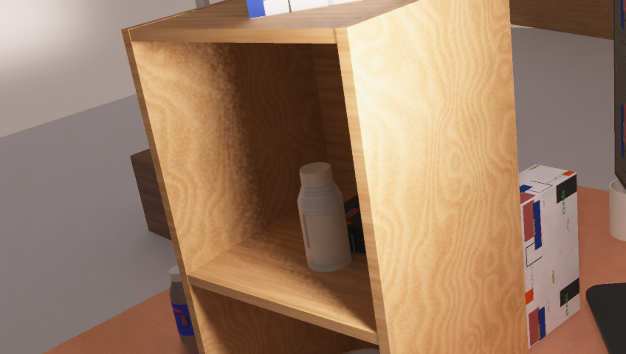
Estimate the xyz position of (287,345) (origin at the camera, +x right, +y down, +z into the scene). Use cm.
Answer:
(-3.0, 20.1, 89.2)

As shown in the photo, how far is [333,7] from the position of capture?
61.1cm

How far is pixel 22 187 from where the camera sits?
161.49 inches

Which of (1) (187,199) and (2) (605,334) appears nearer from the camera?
(1) (187,199)

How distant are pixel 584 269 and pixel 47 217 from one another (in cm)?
299.8

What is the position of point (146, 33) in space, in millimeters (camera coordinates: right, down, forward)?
(-146, -126, 653)

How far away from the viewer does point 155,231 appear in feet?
10.544

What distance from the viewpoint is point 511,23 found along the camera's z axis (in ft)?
20.336

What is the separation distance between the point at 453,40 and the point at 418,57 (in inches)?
2.17

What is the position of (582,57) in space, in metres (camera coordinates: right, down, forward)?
(1.760, -0.780, 4.883)

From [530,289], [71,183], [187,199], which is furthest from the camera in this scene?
[71,183]

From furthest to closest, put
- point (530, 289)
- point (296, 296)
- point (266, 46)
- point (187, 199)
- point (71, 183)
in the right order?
point (71, 183)
point (530, 289)
point (266, 46)
point (187, 199)
point (296, 296)

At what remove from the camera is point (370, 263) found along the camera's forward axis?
1.901ft

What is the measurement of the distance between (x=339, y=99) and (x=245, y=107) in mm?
126

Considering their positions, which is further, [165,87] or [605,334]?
[605,334]

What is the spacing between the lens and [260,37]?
1.857 ft

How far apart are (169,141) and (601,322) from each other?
0.636 m

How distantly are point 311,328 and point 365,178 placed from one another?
0.420 metres

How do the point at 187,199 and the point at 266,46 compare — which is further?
the point at 266,46

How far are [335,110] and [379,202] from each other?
1.059ft

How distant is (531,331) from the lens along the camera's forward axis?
0.979 meters

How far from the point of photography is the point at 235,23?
1.984 ft

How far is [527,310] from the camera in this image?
0.963 meters
